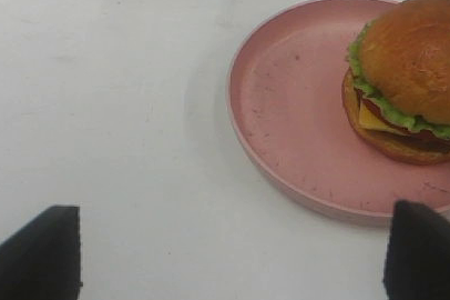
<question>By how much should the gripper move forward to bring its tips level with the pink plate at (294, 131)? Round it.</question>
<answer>0.29 m.</answer>
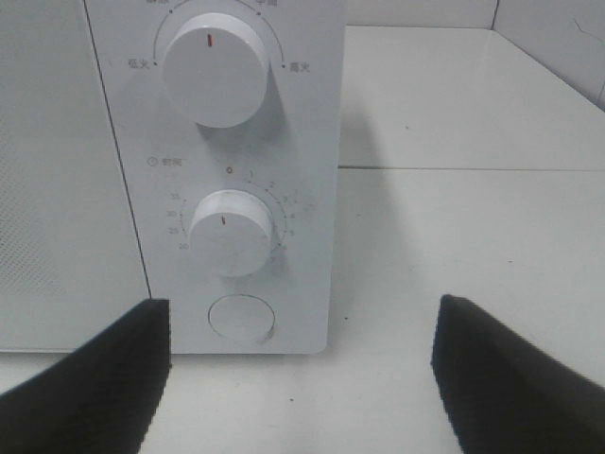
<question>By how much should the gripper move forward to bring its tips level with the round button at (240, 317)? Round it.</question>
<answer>0.12 m.</answer>
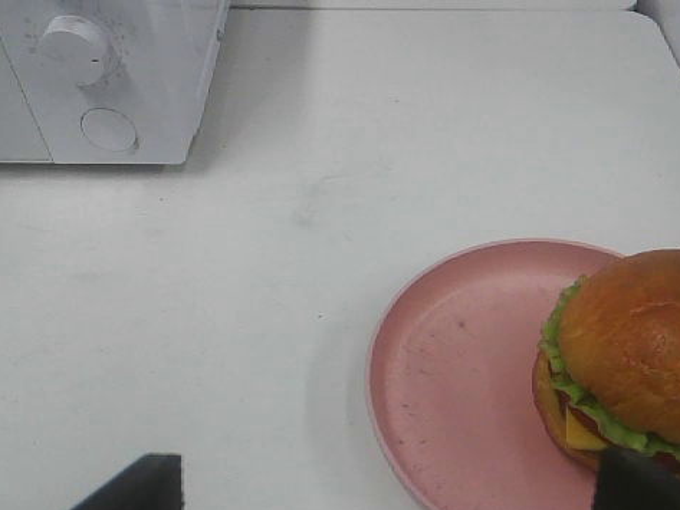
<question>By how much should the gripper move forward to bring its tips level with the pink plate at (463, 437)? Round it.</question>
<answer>0.24 m.</answer>
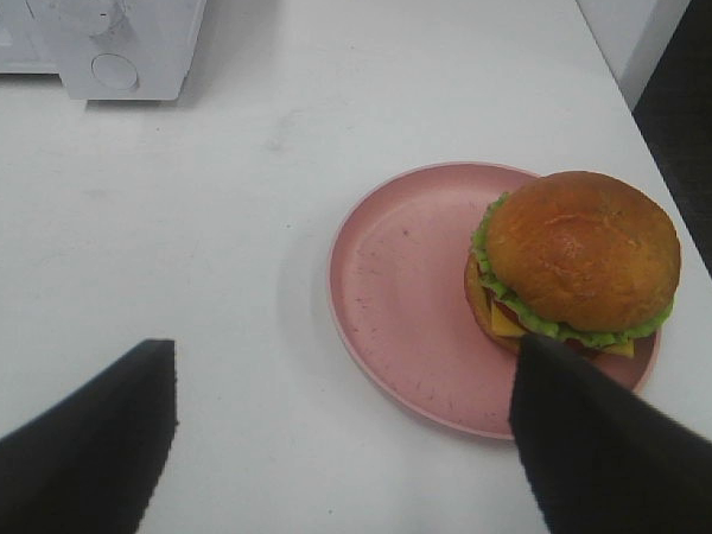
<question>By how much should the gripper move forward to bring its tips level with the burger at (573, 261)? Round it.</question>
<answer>0.18 m.</answer>
